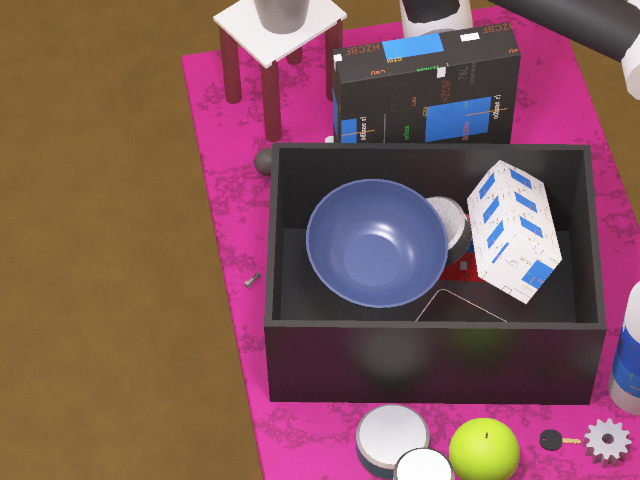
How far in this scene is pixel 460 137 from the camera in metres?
2.074

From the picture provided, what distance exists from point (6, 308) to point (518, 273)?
5.004ft

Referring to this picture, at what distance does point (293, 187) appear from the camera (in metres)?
2.097

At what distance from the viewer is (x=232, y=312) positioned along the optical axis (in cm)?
210.3

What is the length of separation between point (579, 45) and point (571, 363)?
67.18 inches

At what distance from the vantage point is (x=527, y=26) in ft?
7.756

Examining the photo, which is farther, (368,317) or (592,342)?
(368,317)

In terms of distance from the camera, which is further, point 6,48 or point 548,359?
point 6,48

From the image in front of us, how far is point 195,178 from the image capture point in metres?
3.356

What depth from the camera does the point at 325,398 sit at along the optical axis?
6.626 feet

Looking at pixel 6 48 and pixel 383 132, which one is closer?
pixel 383 132

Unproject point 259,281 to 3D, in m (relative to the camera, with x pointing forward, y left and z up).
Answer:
(2.128, 0.076, -0.052)

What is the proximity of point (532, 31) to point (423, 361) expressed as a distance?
2.038ft

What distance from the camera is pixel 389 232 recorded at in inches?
79.04

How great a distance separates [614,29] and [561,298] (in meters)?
0.337

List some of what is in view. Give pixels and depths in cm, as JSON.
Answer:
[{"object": "key", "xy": [554, 440], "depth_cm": 199.0}, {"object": "can", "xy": [389, 437], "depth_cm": 196.0}]

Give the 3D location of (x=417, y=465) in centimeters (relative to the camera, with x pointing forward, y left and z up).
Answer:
(184.2, -10.6, -24.4)

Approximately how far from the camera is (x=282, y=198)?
2.117 meters
